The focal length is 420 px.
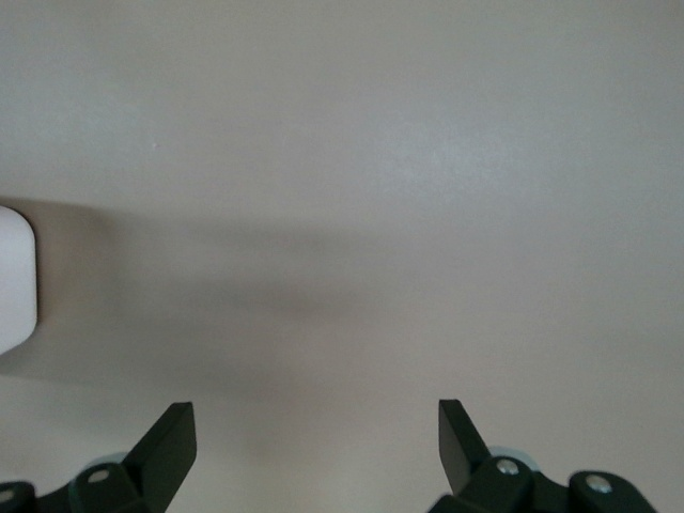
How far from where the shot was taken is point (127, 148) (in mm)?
531

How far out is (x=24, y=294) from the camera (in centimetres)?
53.8

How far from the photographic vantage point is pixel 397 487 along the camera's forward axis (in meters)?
0.585

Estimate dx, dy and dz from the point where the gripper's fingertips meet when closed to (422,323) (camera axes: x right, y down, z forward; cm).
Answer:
(11.3, 2.5, 37.8)

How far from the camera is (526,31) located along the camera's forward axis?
0.473 meters

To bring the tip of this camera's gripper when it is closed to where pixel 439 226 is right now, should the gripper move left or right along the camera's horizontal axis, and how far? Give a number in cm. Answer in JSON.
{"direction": "right", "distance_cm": 13.0}

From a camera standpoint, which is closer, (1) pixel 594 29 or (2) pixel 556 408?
(1) pixel 594 29

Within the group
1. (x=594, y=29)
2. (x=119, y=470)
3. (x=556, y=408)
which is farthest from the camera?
(x=556, y=408)

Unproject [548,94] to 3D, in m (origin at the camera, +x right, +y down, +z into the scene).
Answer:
(0.240, -0.193, 0.483)

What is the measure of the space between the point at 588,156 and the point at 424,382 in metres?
0.348

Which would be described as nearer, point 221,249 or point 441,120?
point 441,120

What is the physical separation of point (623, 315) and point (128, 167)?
66.4 centimetres

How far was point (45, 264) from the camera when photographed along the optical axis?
1.861 feet

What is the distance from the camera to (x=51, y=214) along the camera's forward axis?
554mm

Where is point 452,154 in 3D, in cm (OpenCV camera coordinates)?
(13.1, -12.6, 50.2)

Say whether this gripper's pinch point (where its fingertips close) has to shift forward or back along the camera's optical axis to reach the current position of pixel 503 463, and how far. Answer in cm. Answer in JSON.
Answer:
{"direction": "back", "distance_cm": 6.0}

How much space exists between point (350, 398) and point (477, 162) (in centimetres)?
35.0

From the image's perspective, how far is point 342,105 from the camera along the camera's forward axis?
0.502 metres

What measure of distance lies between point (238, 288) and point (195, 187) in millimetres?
142

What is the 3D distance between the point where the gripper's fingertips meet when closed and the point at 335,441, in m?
0.461

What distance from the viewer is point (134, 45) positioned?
50.9cm

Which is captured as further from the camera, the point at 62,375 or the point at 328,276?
the point at 62,375

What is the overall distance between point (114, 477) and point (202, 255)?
46.7 centimetres

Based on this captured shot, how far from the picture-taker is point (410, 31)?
0.482 meters

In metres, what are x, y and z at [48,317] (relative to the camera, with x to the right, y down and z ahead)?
(-0.420, 0.085, 0.581)

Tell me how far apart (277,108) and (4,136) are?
0.367m

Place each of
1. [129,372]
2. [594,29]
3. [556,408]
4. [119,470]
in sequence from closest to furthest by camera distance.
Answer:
[119,470] → [594,29] → [556,408] → [129,372]
